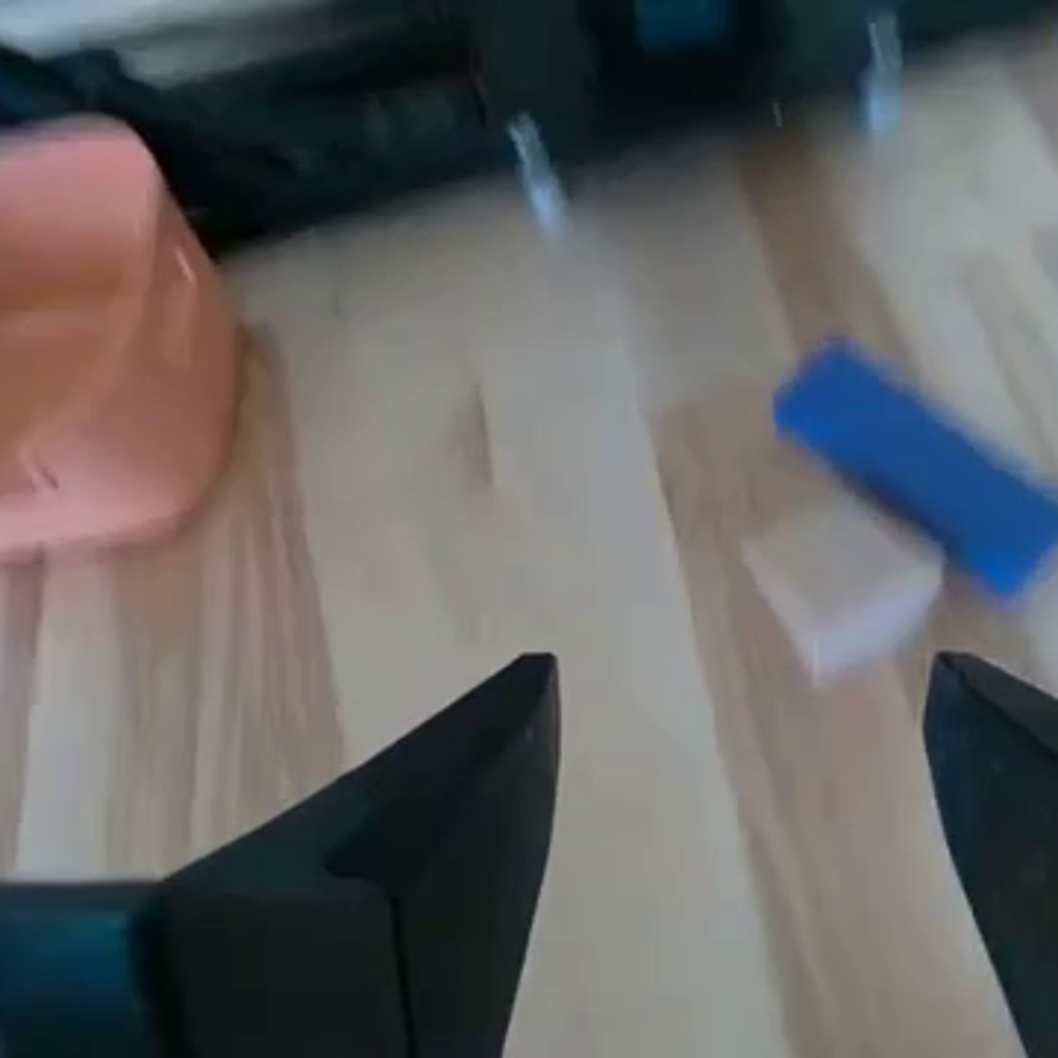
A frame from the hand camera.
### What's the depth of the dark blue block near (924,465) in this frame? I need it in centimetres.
about 23.9 centimetres

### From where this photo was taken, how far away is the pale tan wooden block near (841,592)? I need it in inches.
about 9.2 inches

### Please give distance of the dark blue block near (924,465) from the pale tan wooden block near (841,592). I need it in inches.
about 1.5 inches

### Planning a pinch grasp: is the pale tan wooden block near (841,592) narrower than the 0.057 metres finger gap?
yes

